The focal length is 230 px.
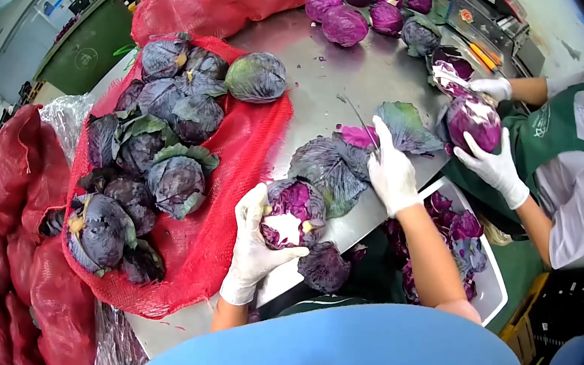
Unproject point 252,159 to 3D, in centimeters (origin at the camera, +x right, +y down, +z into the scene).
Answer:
(-8.4, -5.0, 47.8)

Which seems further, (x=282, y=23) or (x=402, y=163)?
(x=282, y=23)

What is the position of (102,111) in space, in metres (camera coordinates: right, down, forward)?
(-0.521, -0.208, 0.452)

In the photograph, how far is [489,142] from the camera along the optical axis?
13.33 inches

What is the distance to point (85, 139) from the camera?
0.35 meters

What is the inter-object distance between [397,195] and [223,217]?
0.31m

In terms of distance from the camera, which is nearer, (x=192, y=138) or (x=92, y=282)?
(x=92, y=282)

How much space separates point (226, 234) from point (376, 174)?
0.29 meters

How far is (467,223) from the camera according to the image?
22.50 inches

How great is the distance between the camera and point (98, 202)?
12.77 inches

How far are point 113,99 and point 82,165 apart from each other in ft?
0.86

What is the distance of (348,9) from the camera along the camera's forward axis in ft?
1.58

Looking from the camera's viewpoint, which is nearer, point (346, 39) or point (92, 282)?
point (92, 282)

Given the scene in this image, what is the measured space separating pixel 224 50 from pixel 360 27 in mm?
366

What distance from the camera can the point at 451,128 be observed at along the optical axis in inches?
16.08

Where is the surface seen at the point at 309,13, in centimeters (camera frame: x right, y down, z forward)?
(6.5, -54.6, 59.3)

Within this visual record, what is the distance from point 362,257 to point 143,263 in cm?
51.8

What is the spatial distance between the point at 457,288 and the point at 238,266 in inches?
14.78

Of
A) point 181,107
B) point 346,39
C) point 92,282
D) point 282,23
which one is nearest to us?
point 92,282

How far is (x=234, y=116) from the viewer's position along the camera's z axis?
21.87 inches

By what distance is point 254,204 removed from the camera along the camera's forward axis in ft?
1.10

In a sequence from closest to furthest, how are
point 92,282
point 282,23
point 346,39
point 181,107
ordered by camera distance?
point 92,282 < point 181,107 < point 346,39 < point 282,23

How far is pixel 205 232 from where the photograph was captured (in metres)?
0.42
